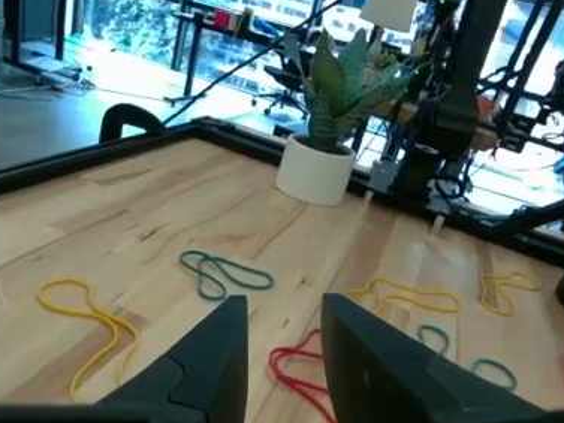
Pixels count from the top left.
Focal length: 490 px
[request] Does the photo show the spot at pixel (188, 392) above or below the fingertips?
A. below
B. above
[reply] A
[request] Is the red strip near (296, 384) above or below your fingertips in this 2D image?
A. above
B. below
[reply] B
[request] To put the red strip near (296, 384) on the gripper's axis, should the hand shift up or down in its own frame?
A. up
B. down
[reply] B
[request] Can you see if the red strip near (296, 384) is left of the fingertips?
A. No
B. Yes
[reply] A
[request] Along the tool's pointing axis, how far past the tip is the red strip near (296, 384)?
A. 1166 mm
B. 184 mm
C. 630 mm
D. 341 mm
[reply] B
